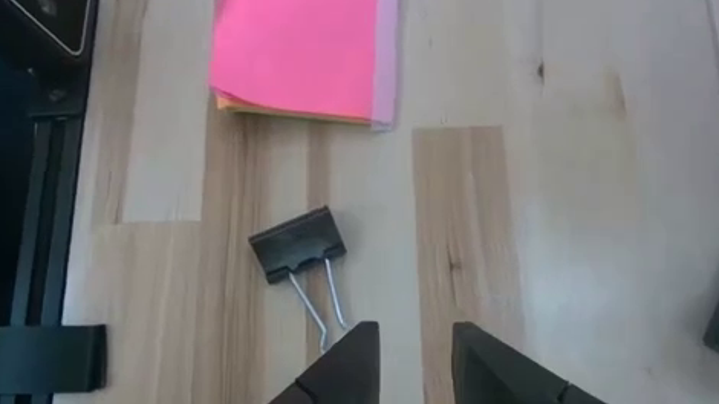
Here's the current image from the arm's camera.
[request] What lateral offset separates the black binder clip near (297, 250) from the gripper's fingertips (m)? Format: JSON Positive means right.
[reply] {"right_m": -0.038}
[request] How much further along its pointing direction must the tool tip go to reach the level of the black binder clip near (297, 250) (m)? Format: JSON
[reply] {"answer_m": 0.083}
